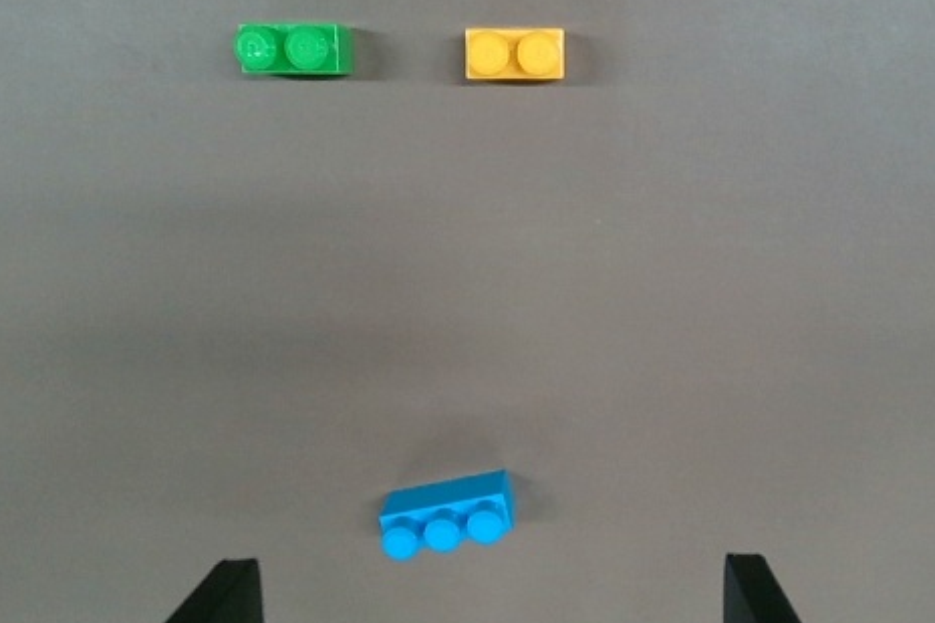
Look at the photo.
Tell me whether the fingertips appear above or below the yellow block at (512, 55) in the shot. below
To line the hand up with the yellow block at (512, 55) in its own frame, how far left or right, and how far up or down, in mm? left by 12mm / up by 172mm
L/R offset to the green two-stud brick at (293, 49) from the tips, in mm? left by 145mm
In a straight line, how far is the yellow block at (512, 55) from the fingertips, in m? 0.388m
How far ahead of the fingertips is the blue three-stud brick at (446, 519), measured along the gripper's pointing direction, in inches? 15.2in
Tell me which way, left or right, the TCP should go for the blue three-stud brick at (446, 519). left
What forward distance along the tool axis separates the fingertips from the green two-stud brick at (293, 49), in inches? 12.9in
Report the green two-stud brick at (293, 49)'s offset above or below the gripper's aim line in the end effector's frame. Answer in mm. up by 172mm
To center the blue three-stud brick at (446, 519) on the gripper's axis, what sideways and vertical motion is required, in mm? left by 63mm / down by 148mm
